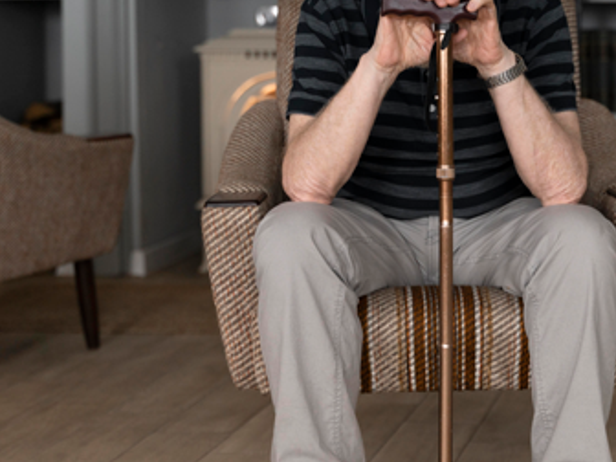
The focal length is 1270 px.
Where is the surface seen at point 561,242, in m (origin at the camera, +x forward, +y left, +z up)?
(1.49, -0.30, -0.01)

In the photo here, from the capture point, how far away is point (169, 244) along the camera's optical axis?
4178 mm

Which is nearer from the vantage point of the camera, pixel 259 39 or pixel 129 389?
pixel 129 389

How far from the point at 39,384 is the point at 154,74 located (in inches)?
65.1

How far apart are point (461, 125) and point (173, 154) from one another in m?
2.57

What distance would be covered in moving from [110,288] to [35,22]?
127 centimetres

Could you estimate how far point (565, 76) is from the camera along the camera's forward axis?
1710mm

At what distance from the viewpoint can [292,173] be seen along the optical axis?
162 cm

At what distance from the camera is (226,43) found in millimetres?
3873

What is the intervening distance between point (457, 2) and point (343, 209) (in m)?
0.35

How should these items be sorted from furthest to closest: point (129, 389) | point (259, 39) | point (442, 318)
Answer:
1. point (259, 39)
2. point (129, 389)
3. point (442, 318)

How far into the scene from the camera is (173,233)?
4.26 metres

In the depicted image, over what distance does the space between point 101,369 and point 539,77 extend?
1339 mm

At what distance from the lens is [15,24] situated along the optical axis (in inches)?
171

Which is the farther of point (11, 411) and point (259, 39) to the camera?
point (259, 39)

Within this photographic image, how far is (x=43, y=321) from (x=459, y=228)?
1.74 m

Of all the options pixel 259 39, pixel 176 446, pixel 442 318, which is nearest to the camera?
pixel 442 318

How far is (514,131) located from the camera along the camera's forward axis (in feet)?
5.15

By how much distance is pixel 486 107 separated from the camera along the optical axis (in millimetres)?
1747

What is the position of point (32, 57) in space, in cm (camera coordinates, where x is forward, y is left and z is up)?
(449, 97, 61)

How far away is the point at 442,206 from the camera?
4.60 feet

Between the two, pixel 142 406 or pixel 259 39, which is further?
pixel 259 39

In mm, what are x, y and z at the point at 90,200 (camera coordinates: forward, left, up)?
(2782, 475, 66)
